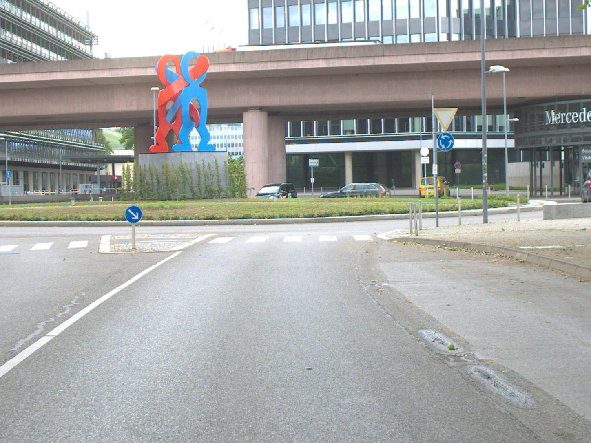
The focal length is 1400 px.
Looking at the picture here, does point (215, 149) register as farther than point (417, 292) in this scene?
Yes

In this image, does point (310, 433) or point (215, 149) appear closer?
point (310, 433)

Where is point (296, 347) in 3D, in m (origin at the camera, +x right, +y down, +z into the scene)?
(0.01, 1.21, 13.54)

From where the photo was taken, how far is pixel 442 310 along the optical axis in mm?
17377

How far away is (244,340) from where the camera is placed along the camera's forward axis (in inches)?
558

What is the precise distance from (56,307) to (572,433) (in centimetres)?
1004

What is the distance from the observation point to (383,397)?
10377mm

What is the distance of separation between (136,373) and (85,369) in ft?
1.48

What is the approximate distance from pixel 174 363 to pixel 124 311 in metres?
5.04

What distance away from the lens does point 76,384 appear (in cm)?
1089

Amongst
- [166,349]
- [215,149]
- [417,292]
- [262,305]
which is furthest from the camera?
[215,149]

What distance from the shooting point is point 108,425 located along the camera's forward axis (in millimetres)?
9011

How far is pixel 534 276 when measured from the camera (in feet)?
75.4

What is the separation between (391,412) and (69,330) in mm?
6200

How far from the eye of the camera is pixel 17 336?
1437 cm

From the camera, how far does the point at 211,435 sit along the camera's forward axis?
8.68 m

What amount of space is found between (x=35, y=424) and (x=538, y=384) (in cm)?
409

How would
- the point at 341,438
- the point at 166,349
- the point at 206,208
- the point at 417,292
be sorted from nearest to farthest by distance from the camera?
the point at 341,438 → the point at 166,349 → the point at 417,292 → the point at 206,208

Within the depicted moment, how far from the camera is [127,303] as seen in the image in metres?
18.5

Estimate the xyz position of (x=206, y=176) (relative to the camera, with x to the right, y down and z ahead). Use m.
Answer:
(-4.33, -2.18, 68.03)

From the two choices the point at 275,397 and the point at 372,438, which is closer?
the point at 372,438

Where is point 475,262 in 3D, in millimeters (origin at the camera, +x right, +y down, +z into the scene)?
(3466, 778, 26975)

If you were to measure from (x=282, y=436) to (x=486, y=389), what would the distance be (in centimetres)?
269
